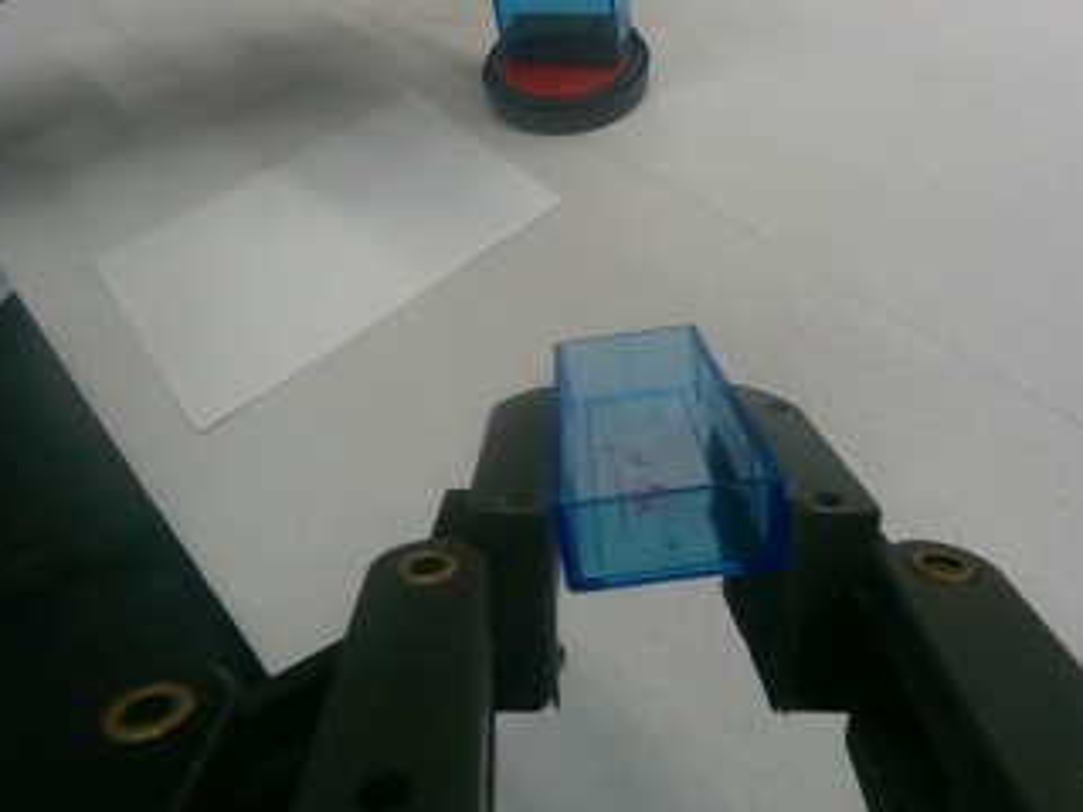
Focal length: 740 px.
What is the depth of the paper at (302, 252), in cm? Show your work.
Physical size ≈ 14.5 cm
Endpoints: (146, 348), (479, 144)
Size in the image = √((479 - 146)² + (348 - 144)²) = 391 px
Depth = focal length × physical size / size in the image = 740 × 14.5 / 391 = 27.4 cm
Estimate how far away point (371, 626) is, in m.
0.063
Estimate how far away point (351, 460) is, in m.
0.219
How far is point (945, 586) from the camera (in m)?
0.068
